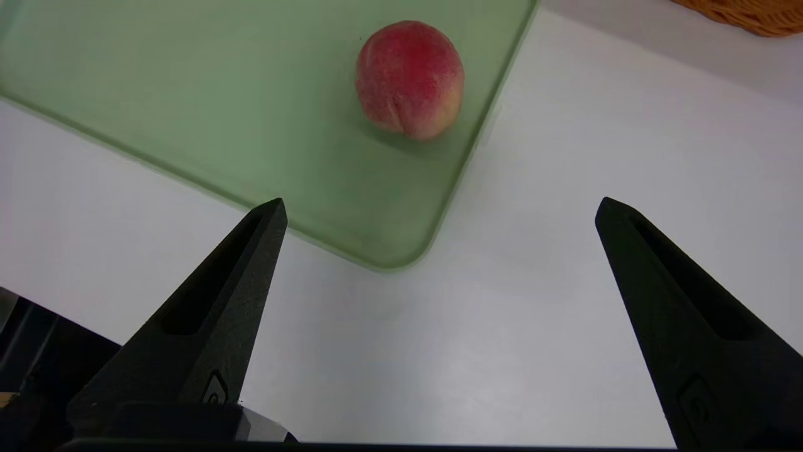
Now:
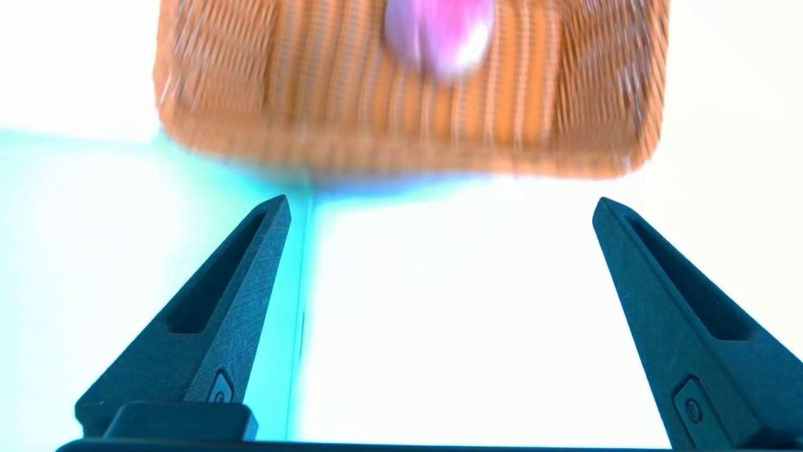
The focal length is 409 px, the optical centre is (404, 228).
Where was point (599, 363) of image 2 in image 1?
[768, 265]
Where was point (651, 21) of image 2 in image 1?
out of view
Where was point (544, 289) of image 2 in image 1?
[736, 173]
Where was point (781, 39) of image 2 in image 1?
out of view
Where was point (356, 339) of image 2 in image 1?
[530, 155]
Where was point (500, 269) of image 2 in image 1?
[697, 137]
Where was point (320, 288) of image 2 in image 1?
[512, 95]
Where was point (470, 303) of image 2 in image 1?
[656, 160]
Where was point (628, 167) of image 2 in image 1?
out of view
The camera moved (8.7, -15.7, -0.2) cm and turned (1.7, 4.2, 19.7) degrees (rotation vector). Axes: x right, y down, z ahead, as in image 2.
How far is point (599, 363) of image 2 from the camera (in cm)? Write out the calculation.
Match in image 1: (768, 265)
Lens distortion: small
Without the rotation = (768, 265) rotated by (-1.7, -4.2, -19.7) degrees = (711, 162)
Shift in y = 162 - 363 = -201 px
Pixels from centre = 162 - 228 = -66 px
Depth = (focal length × move down - pixels from centre × move ahead) / shift = (409 × (-15.7) - (-66) × (-0.2)) / (-201) = (-6421.3 - 13.2) / (-201) = -6434.5 / (-201) = 32.0 cm
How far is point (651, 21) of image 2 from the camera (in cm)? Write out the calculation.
Match in image 1: out of view, so can't triangulate
Depth ≈ 24.3 cm
